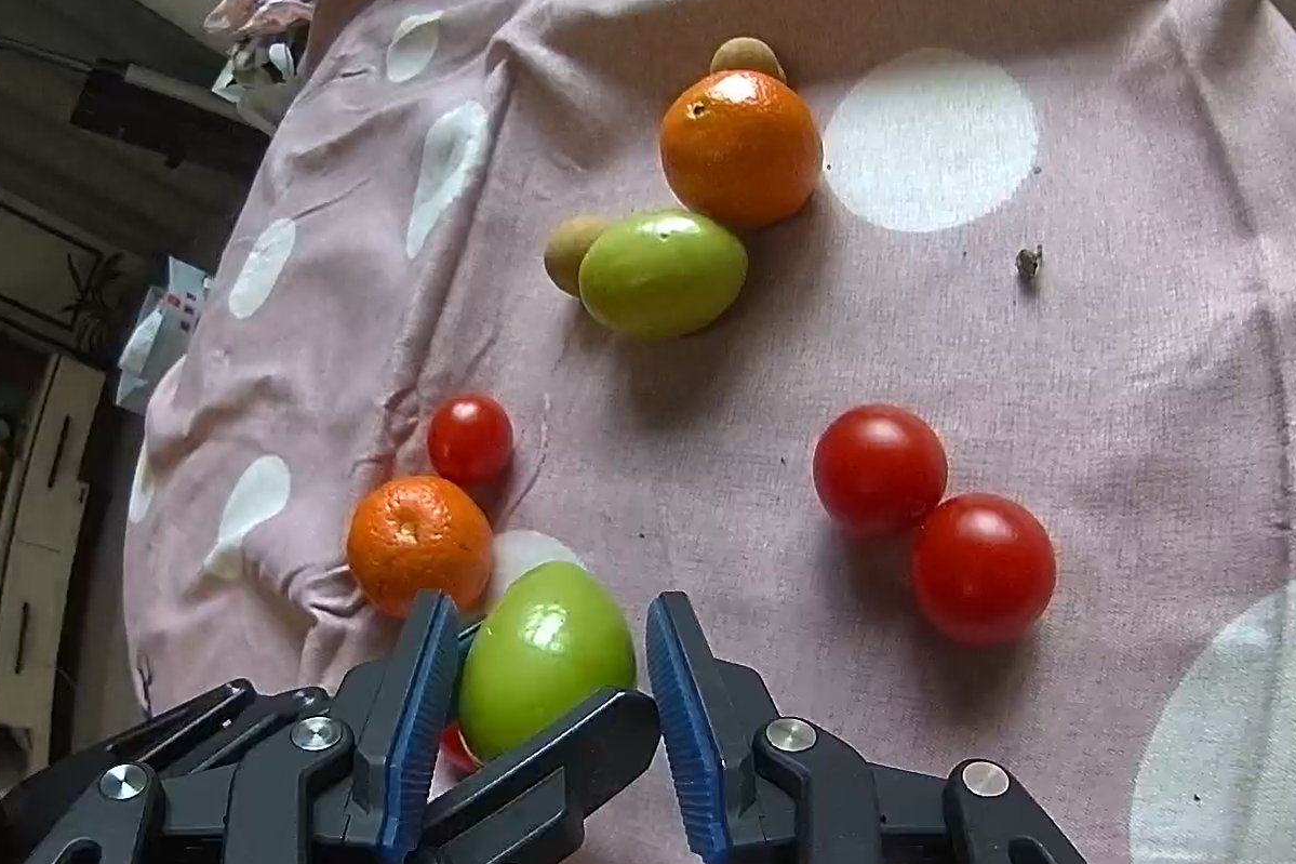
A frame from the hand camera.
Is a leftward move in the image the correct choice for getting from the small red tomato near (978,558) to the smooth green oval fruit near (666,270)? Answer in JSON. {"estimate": "yes"}
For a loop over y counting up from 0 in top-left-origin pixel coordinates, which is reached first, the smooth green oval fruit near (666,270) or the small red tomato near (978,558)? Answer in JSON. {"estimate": "the smooth green oval fruit"}
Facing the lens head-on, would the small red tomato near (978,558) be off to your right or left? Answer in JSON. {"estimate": "left"}
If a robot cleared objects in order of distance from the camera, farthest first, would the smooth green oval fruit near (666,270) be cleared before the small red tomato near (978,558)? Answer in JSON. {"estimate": "yes"}
